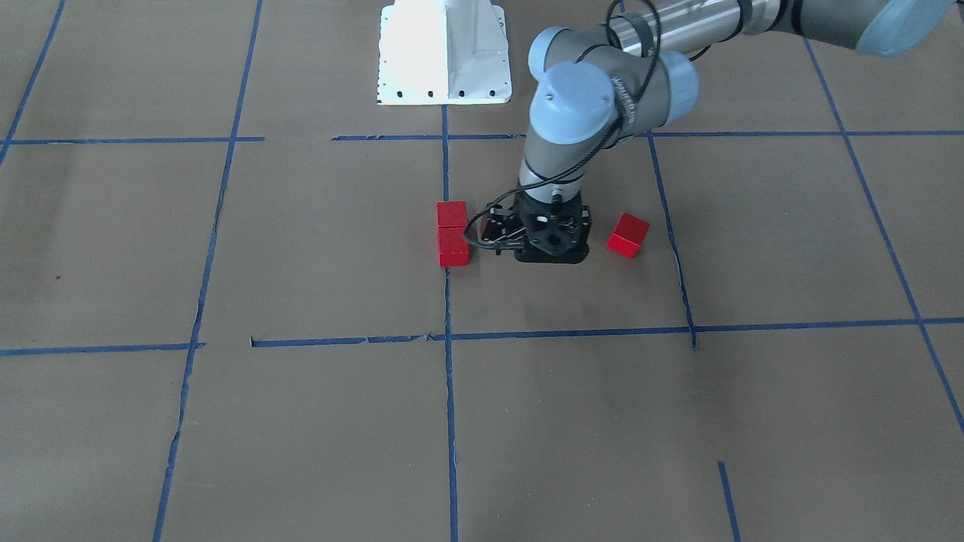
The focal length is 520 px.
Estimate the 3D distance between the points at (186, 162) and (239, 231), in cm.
18.9
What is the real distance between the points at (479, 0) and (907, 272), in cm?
91.3
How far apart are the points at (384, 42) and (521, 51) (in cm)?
28.2
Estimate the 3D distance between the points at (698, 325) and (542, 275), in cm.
26.9
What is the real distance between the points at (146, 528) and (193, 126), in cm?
68.4
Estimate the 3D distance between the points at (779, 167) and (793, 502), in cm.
60.8
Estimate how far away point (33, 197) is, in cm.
90.2
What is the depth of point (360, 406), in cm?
78.4
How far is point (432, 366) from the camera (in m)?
0.816
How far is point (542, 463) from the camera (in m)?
0.762
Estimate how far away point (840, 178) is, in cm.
100.1
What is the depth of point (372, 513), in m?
0.727
